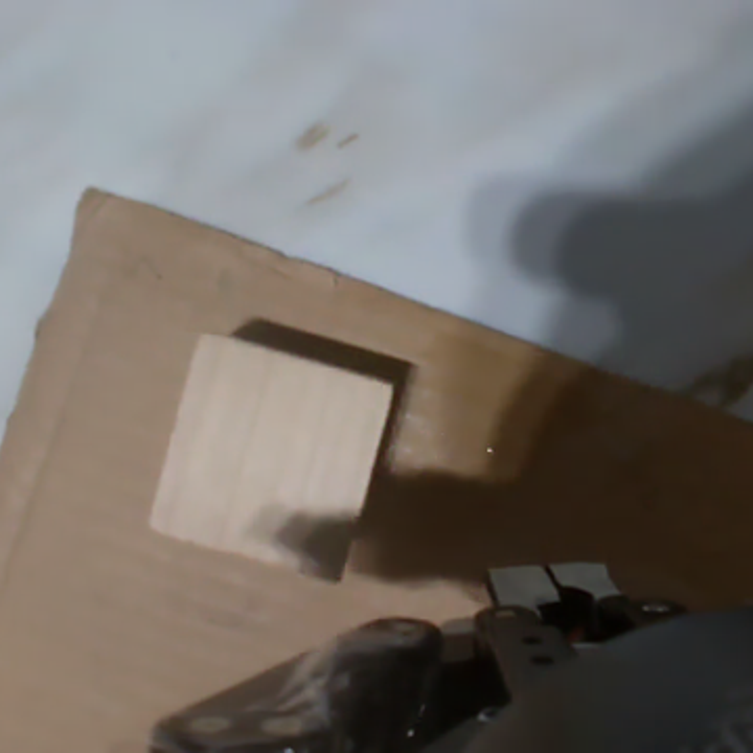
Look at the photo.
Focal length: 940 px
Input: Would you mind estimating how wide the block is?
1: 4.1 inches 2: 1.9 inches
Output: 2
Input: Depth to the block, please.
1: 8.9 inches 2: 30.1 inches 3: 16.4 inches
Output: 1
